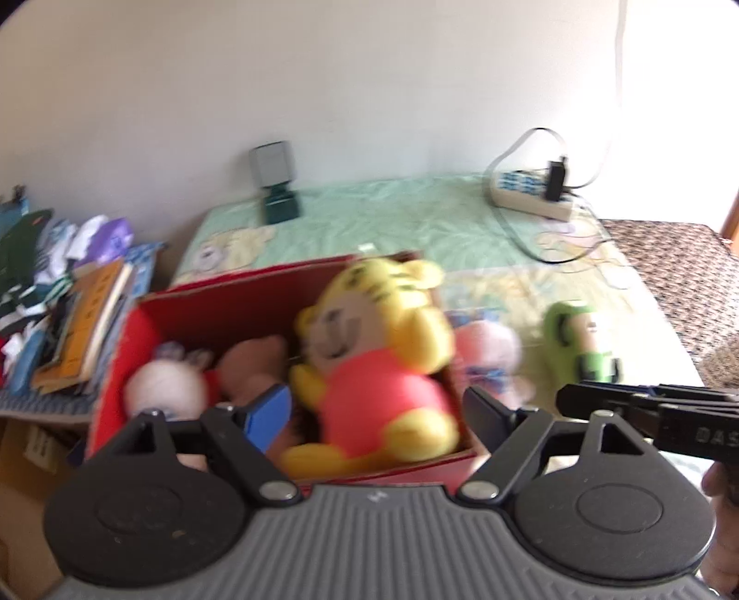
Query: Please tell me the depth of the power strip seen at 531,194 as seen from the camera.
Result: 56.0 cm.
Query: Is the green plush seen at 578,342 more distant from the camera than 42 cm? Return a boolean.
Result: False
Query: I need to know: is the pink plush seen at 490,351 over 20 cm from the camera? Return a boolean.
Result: True
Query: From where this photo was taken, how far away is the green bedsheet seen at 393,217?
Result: 58.0 cm.
